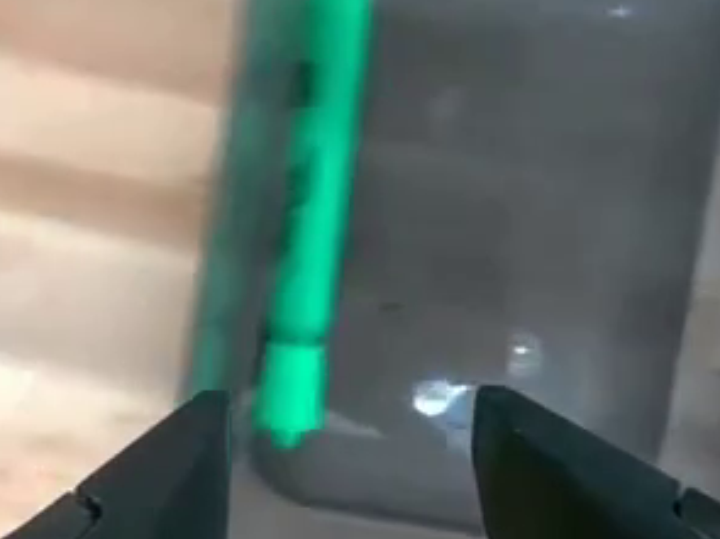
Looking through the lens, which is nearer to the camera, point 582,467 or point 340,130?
point 582,467

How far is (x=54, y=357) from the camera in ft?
0.732

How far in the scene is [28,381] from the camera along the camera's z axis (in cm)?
22.3

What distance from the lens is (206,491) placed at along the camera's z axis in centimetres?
8.3

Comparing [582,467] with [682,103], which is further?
[682,103]

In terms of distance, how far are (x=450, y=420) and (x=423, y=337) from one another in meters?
0.025

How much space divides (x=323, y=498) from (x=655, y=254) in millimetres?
118

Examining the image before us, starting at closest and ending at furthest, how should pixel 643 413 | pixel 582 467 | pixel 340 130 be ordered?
pixel 582 467 < pixel 340 130 < pixel 643 413

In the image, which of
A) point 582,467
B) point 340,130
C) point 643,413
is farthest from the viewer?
point 643,413

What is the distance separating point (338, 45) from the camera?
214mm

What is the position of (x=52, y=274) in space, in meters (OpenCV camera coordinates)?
(-0.090, 0.001, 0.222)

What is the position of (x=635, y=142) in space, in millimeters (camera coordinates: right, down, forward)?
(77, -36, 232)

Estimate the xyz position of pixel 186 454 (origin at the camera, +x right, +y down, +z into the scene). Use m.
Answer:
(-0.018, 0.020, 0.081)

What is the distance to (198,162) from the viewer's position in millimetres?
224

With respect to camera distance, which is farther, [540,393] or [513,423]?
[540,393]

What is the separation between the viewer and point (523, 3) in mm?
229

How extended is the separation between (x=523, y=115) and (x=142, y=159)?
0.359 feet

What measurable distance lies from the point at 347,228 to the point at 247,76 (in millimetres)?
52

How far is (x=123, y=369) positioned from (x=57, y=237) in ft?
0.141

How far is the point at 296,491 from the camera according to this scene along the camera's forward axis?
22.9 centimetres

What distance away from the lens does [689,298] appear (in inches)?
9.25

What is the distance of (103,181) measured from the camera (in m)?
0.223

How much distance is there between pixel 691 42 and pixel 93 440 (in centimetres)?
20.6
